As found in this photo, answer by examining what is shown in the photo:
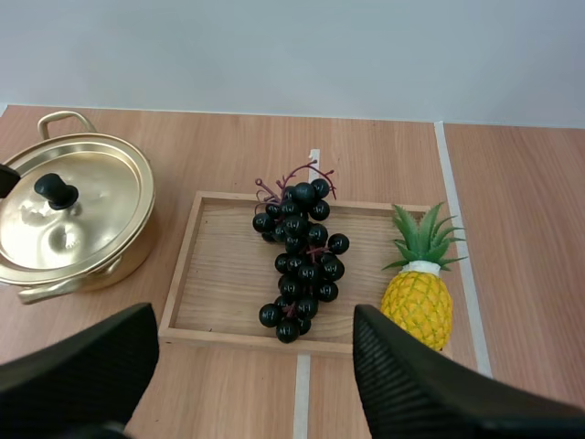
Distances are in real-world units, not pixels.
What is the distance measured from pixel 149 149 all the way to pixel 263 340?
11.69 inches

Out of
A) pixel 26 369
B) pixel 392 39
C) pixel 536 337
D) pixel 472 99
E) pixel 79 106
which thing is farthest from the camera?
pixel 79 106

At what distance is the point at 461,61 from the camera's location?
1.307 ft

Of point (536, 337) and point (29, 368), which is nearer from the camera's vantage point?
point (29, 368)

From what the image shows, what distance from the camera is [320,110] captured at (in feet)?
1.563

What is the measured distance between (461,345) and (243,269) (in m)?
0.223

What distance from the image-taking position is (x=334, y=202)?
1.270 feet

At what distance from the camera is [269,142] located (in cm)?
46.5

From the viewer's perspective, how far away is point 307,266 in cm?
31.9

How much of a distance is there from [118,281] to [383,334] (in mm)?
349

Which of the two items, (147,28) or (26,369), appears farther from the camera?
(147,28)

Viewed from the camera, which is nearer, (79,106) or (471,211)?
(471,211)

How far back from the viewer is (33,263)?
0.304m

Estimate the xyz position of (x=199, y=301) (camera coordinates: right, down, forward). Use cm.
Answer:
(-9.4, 7.7, 34.9)

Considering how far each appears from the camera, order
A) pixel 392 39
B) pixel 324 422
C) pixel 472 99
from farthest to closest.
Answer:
pixel 472 99
pixel 392 39
pixel 324 422

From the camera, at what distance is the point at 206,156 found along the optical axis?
454mm

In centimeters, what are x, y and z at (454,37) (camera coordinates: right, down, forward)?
(17.1, -19.8, 37.4)

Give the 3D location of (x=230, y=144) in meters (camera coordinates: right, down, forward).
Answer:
(-0.084, -0.103, 0.464)

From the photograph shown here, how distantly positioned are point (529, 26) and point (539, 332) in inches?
12.09

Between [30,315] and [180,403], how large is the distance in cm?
18.2

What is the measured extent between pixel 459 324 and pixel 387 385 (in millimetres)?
298

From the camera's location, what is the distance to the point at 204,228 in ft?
1.282

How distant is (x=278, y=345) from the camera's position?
1.028ft
